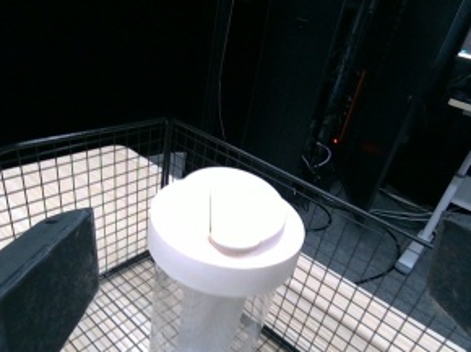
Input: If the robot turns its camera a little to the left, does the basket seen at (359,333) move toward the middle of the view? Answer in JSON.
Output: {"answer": "no"}
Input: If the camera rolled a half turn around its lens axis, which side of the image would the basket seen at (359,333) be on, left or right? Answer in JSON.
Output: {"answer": "left"}
